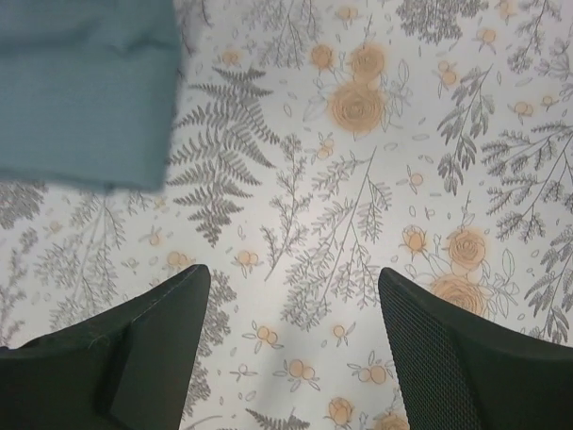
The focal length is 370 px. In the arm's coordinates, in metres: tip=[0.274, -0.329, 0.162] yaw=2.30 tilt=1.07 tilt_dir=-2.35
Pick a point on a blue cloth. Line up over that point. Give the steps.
Blue cloth: pixel (89, 66)
Spot straight below the gripper: (315, 287)
Error right in the picture: about -0.174 m
Error up in the picture: about 0.170 m
Picture right, in the arm's axes = (cos(yaw), sin(yaw)) = (cos(2.30), sin(2.30)) = (-0.666, 0.746)
Picture up, in the arm's axes = (-sin(yaw), cos(yaw)) = (-0.746, -0.666)
Move = error right * picture right + error up * picture up = -0.174 * (-0.666, 0.746) + 0.170 * (-0.746, -0.666) = (-0.011, -0.243) m
Target = tip + move = (0.274, -0.329) + (-0.011, -0.243) = (0.263, -0.572) m
Distance to move = sqrt((-0.011)^2 + (-0.243)^2) = 0.243 m
Already lined up (within 0.02 m)? 0.243 >= 0.02, so no
